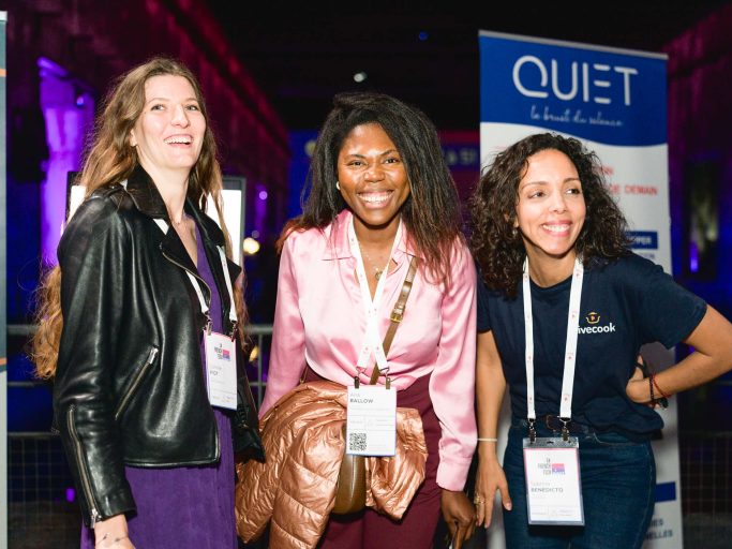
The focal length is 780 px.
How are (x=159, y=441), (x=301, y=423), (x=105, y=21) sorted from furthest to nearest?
(x=105, y=21)
(x=301, y=423)
(x=159, y=441)

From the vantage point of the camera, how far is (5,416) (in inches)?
120

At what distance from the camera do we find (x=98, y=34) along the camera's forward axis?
668 centimetres

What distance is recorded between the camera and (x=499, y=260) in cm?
235

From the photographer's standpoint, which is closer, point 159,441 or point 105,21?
point 159,441

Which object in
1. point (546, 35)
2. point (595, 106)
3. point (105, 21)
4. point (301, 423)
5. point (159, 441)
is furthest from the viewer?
point (546, 35)

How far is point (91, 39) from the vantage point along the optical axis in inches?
261

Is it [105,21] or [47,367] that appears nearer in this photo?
[47,367]

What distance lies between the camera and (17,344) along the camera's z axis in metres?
8.41

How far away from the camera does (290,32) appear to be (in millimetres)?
11652

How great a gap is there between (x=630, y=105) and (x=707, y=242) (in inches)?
412

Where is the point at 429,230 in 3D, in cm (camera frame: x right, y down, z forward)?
(18, -13, 226)

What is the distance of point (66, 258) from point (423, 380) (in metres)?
1.08

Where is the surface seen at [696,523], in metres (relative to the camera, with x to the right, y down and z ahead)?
(1.84, 1.39, 4.32)

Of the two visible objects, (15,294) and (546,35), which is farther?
(546,35)

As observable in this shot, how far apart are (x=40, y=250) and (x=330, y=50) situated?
6.80m

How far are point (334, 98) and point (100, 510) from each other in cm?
136

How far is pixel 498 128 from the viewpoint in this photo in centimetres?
358

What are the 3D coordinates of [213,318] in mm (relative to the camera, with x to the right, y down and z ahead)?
(-370, 108, 1888)

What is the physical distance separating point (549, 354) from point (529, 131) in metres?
1.65

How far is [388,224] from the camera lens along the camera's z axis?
2326 mm

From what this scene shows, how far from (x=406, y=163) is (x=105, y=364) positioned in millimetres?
1041

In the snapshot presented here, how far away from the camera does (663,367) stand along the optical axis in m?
3.69
